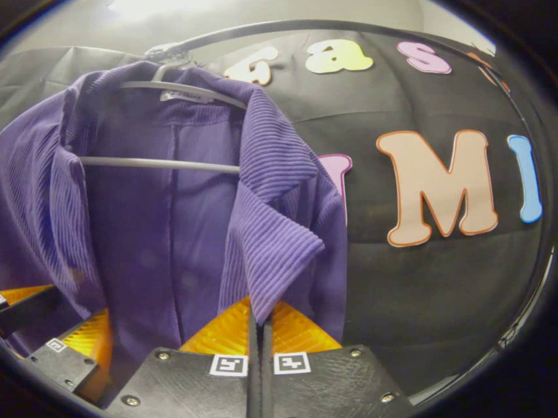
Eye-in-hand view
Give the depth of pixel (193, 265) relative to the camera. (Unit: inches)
6.3in
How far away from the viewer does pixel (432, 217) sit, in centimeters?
39.8cm
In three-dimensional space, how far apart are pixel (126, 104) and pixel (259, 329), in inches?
9.0in
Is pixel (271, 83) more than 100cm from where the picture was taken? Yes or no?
no
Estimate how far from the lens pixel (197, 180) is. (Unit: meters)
0.172m
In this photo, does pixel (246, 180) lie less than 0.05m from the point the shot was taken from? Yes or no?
no
